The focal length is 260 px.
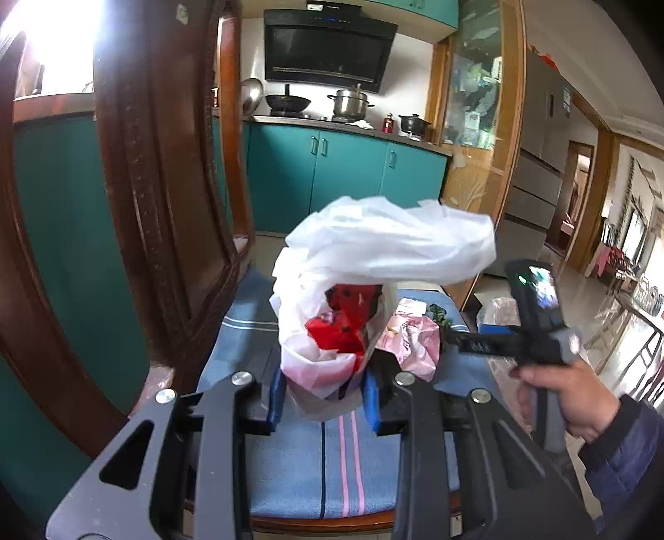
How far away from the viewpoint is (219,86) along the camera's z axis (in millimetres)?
292

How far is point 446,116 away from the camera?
4.869 feet

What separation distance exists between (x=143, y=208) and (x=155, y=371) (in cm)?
13.1

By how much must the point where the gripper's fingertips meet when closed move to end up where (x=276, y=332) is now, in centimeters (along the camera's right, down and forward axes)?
(-6.7, 6.0, 23.6)

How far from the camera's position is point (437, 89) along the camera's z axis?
1525mm

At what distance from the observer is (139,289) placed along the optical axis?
0.15 meters

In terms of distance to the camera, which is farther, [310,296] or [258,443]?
[258,443]

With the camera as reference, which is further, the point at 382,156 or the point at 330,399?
the point at 382,156

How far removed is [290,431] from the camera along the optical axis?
0.757ft

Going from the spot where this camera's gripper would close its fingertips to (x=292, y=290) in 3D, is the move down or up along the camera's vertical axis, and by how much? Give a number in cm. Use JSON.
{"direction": "up", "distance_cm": 2.7}

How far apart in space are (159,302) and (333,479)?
0.737ft

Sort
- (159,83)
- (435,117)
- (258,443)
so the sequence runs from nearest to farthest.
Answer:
(159,83)
(258,443)
(435,117)

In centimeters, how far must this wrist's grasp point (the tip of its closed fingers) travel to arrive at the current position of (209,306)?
17.5

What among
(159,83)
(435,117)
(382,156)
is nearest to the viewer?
(159,83)

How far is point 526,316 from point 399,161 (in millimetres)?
1471

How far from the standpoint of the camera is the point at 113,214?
0.437ft

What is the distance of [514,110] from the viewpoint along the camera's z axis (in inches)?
29.47

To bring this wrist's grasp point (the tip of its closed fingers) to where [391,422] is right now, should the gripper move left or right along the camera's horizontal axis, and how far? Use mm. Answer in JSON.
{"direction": "right", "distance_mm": 22}

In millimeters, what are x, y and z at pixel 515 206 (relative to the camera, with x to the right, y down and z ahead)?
(1345, -424, 1359)

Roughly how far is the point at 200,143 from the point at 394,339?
321 millimetres

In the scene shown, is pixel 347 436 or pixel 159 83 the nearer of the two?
pixel 159 83

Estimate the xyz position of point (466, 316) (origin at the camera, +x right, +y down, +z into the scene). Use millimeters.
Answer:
(763, 258, 1174)

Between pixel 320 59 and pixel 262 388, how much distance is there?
204.7cm

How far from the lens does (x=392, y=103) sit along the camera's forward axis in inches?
65.44

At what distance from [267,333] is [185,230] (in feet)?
0.67

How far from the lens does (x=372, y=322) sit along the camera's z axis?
0.09 meters

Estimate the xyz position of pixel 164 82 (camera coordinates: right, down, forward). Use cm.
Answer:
(-13.5, -16.0, 14.4)
